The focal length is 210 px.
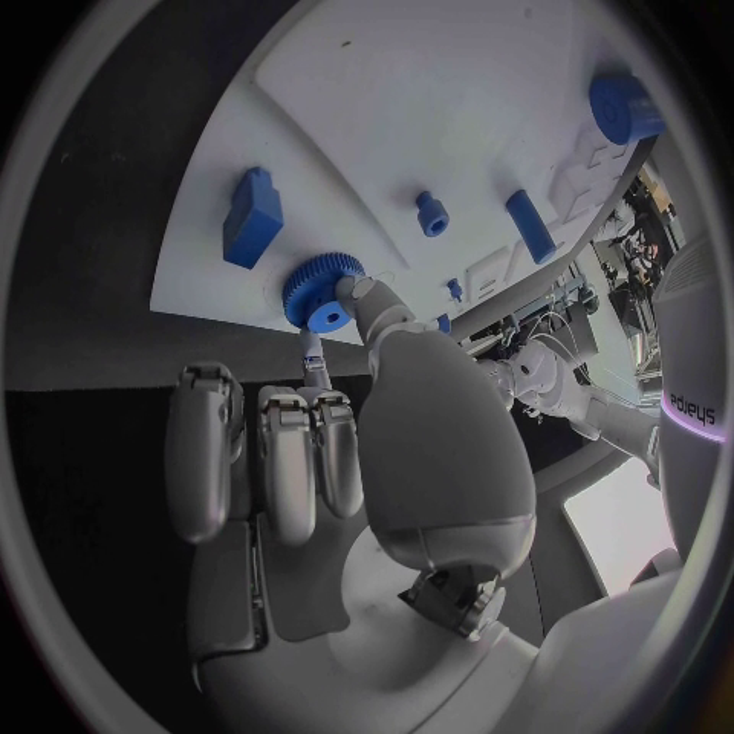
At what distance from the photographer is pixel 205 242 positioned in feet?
0.23

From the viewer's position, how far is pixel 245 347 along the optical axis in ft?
0.59

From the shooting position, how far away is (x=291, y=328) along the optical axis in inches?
6.88

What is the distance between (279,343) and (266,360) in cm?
3.4

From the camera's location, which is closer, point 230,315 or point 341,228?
point 341,228

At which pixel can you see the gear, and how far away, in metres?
[323, 292], 0.126 metres

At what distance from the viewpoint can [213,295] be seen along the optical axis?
0.333 ft

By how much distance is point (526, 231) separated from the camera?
89 millimetres

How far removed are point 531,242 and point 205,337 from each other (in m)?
0.23

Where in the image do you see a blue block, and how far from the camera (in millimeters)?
(253, 219), 51 millimeters

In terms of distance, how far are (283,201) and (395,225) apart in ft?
0.18

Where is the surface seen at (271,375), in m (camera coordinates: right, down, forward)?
(-0.125, 0.010, 0.269)

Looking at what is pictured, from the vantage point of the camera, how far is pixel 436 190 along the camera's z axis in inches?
3.17

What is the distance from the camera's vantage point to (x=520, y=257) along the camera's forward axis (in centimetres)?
19.0

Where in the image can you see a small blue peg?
(433, 211)

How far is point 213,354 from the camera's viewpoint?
159mm

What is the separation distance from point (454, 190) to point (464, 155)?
18mm

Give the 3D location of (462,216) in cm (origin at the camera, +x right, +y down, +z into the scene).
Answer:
(6.0, -7.2, 10.2)

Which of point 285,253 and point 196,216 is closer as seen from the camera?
point 196,216

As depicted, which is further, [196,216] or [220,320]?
[220,320]
